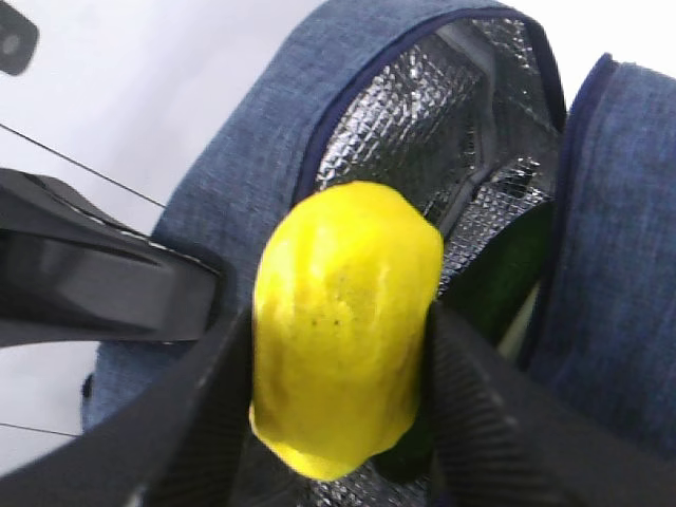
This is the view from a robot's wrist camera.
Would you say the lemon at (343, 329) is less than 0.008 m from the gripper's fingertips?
no
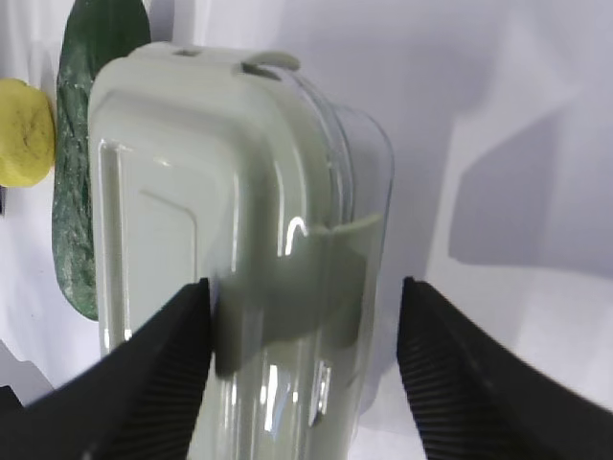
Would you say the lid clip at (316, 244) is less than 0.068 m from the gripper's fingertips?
yes
